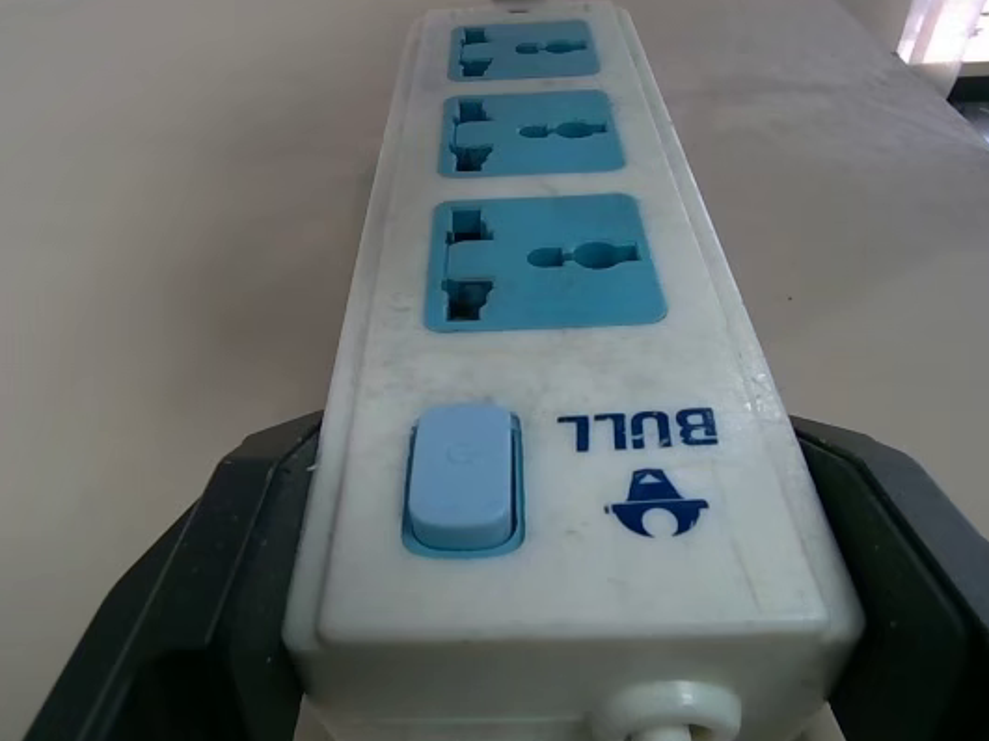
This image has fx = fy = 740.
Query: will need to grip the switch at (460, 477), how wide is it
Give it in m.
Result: 0.012 m wide.
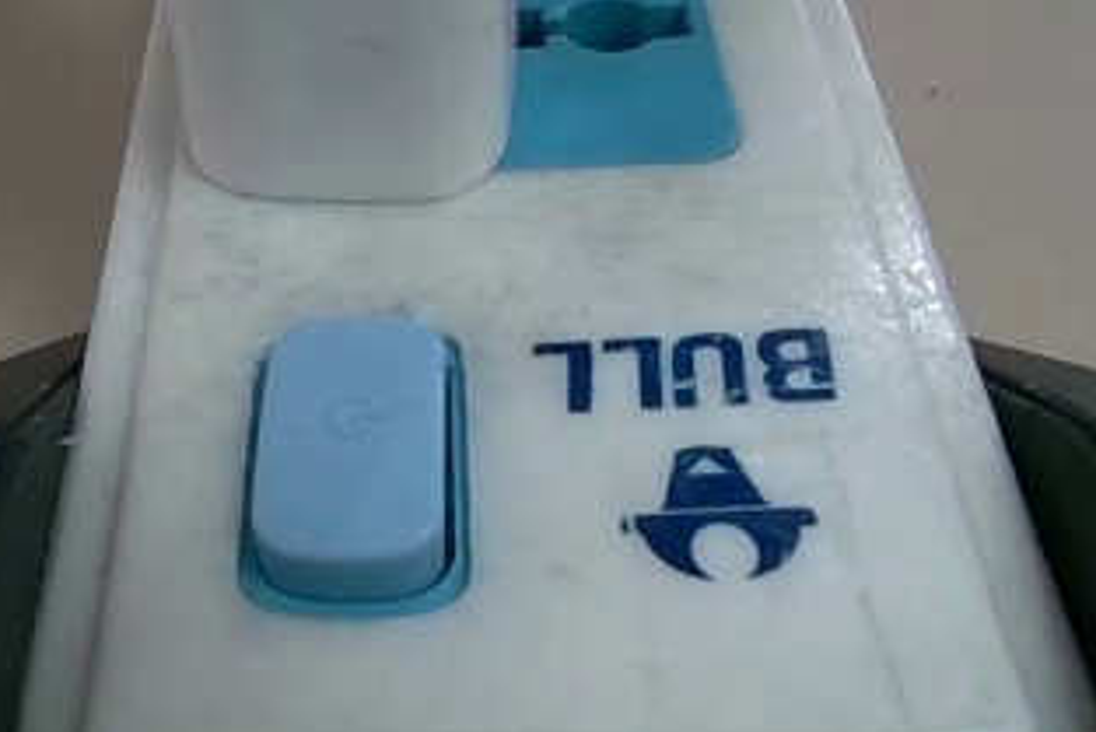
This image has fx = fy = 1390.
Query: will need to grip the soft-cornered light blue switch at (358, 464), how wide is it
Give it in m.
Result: 0.012 m wide.
